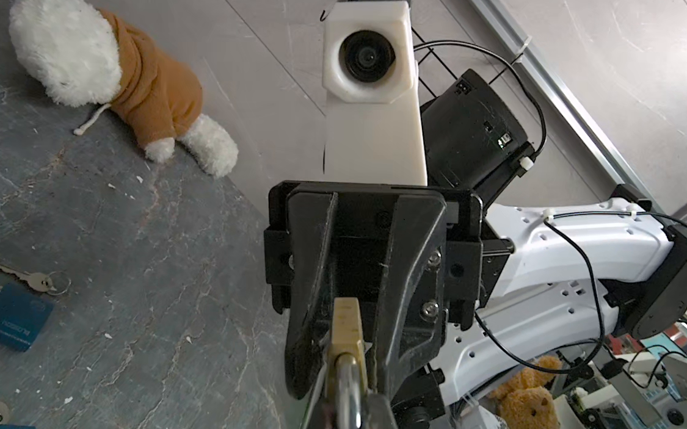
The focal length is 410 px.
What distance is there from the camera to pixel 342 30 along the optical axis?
145 mm

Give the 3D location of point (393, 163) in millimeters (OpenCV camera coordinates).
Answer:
(24, -23, 188)

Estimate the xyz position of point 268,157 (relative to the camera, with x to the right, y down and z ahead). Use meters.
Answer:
(-0.132, -0.098, 0.733)

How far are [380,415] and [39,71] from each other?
498 mm

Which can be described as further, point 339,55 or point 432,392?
point 432,392

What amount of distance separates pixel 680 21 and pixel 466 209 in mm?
646

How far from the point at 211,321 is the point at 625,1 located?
2.299ft

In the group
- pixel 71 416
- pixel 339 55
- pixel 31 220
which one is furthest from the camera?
pixel 31 220

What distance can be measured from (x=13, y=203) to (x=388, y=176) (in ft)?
1.14

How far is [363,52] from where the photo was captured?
153 mm

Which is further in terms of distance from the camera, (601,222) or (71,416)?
(601,222)

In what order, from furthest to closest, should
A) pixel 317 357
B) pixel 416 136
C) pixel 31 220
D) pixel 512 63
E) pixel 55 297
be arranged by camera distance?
pixel 512 63
pixel 31 220
pixel 55 297
pixel 416 136
pixel 317 357

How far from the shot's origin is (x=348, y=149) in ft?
0.61

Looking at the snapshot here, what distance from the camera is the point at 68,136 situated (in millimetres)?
458

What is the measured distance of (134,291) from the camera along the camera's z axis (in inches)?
15.73

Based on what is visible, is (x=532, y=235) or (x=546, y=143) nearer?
(x=532, y=235)

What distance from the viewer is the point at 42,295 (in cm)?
33.1

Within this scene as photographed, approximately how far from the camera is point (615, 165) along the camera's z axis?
24.65 inches

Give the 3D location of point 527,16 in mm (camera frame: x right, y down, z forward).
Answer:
(282, -283, 605)

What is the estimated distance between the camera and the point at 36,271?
0.34 meters

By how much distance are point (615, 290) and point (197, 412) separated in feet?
1.30

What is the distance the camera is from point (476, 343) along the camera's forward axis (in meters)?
0.41
